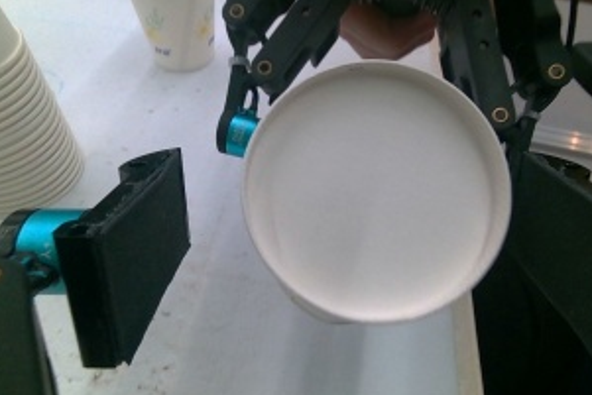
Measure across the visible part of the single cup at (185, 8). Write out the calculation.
Actual size ≈ 5.8 cm
Edge pixels: (134, 8), (213, 8)
Apparent size = 213 − 134 = 79 px
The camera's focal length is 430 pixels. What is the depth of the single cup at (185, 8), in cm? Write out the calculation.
Depth = focal length × actual size / apparent size = 430 × 5.8 / 79 = 31.6 cm
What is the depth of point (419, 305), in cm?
8.6
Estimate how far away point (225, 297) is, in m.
0.234
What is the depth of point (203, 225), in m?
0.265
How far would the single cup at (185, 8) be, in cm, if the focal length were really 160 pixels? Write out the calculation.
Depth = focal length × actual size / apparent size = 160 × 5.8 / 79 = 11.7 cm
